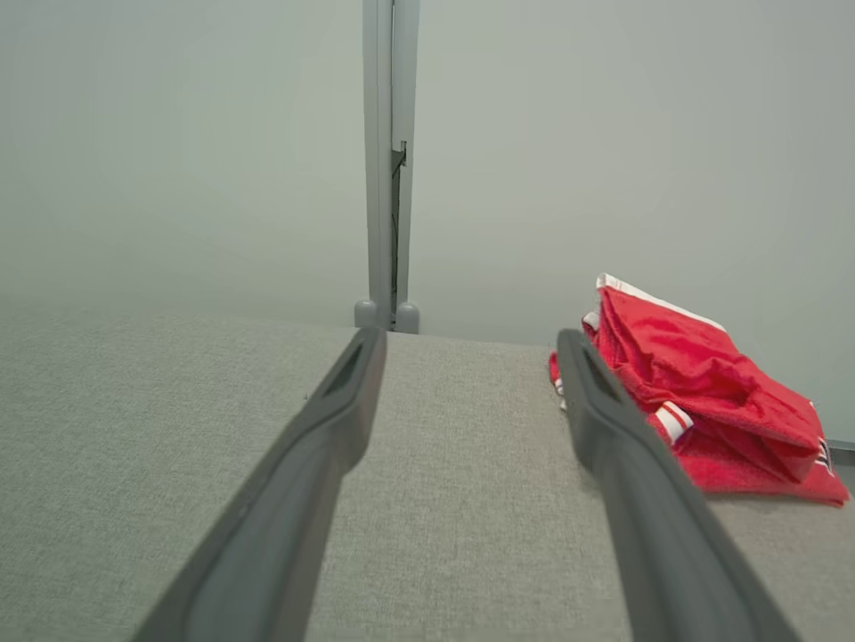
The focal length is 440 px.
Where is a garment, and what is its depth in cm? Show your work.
Pixel: (700, 400)
Edges: (597, 314), (827, 505)
Size in the image = √((827 − 597)² + (505 − 314)²) = 299 px
Actual size ≈ 22.2 cm
Distance = focal length × actual size / size in the image = 440 × 22.2 / 299 = 32.7 cm
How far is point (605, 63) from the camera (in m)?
0.560
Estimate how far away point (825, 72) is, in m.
0.548
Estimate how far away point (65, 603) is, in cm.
19.9
